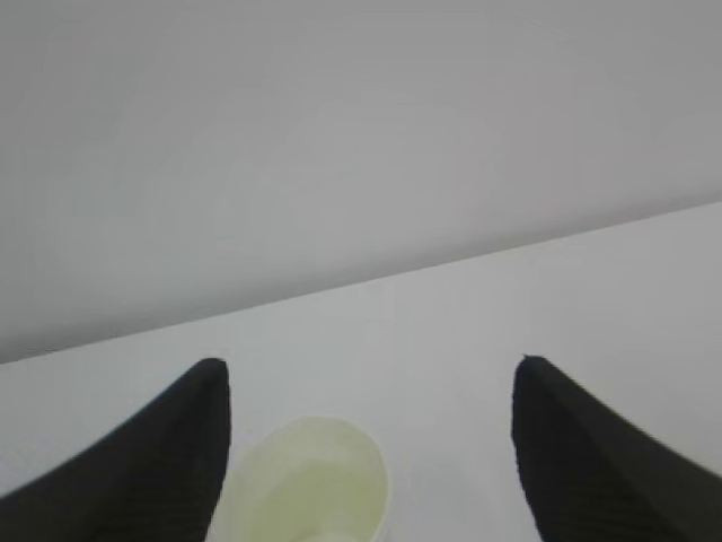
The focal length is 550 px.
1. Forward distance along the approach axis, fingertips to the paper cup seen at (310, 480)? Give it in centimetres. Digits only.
9.5
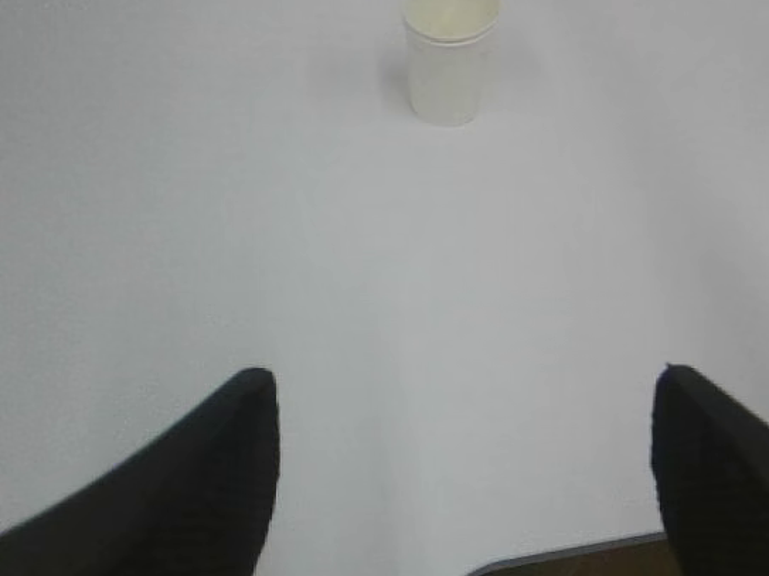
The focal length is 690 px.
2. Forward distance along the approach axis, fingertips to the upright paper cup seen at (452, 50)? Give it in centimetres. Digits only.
37.5
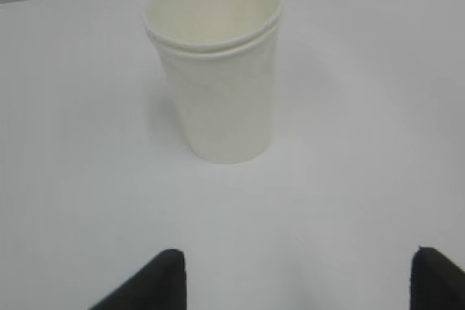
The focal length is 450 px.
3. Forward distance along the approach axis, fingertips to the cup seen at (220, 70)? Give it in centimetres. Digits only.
11.1
